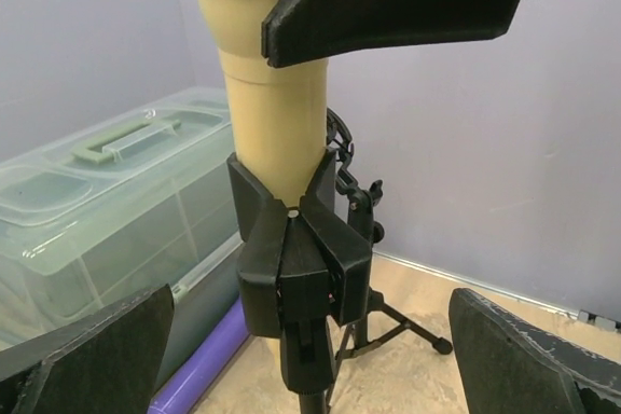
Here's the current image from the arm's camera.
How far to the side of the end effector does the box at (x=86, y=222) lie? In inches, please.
left by 7.3 in

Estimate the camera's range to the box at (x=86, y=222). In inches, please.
14.3 in

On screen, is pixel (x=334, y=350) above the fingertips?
no

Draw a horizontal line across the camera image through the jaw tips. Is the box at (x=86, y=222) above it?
yes

